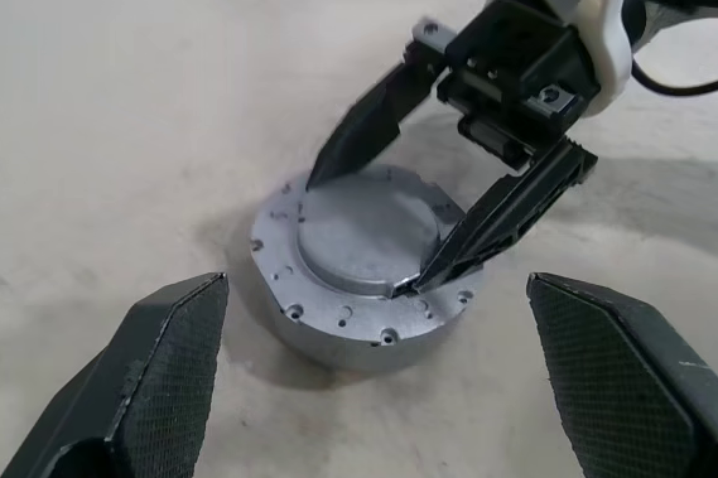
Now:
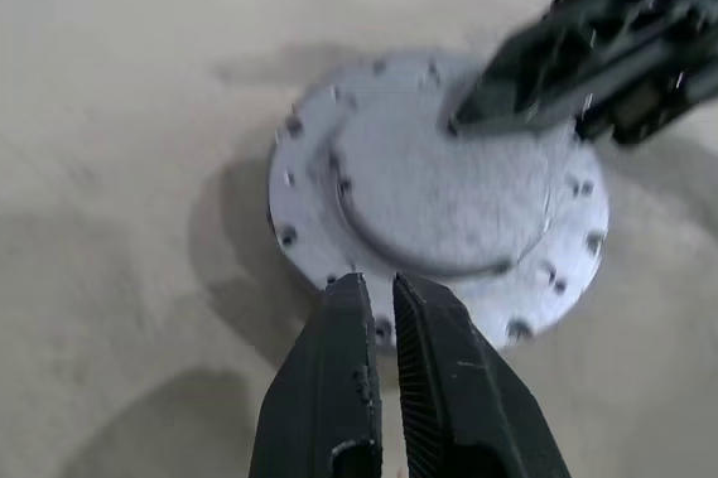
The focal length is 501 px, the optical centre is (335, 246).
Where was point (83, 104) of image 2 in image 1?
[84, 220]
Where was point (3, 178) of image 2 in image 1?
[30, 291]
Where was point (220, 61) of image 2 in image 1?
[188, 162]
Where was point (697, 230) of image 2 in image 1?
[606, 235]
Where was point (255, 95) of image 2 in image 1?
[218, 186]
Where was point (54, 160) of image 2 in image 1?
[66, 270]
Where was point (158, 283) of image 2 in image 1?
hidden
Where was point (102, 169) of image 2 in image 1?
[102, 271]
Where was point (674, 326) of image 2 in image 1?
hidden
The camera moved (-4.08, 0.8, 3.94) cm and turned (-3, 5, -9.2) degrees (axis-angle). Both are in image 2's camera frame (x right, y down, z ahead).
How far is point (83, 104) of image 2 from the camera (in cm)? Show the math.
Same point in image 1: (84, 220)
Lens distortion: small
Corrected for the turn = (84, 220) rotated by (3, -5, 9.2) degrees = (35, 146)
Shift in x = 35 - 83 = -48 px
Pixels from centre = 35 - 335 = -300 px
Depth = (focal length * move right - pixels from centre * move ahead) / shift = (501 * (-4.08) - (-300) * 3.94) / (-48) = (-2044.08 - (-1182)) / (-48) = -862.08 / (-48) = 18.0 cm
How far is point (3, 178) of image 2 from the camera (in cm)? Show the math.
Same point in image 1: (30, 291)
Lens distortion: small
Corrected for the turn = (30, 291) rotated by (3, -5, 9.2) degrees = (-34, 211)
Shift in x = -34 - 3 = -37 px
Pixels from centre = -34 - 335 = -369 px
Depth = (focal length * move right - pixels from centre * move ahead) / shift = (501 * (-4.08) - (-369) * 3.94) / (-37) = (-2044.08 - (-1453.86)) / (-37) = -590.22 / (-37) = 16.0 cm
